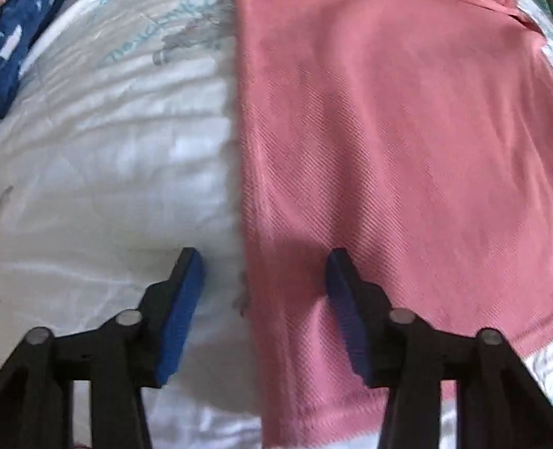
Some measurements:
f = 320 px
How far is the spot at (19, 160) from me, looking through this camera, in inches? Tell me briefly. The distance from the camera to the spot at (19, 160) is 6.0 inches.
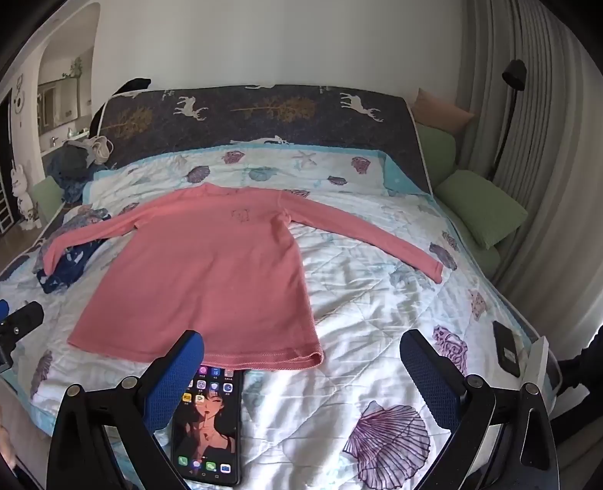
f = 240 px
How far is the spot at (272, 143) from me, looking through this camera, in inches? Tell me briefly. The distance from the camera to the spot at (272, 143) is 38.9 inches.
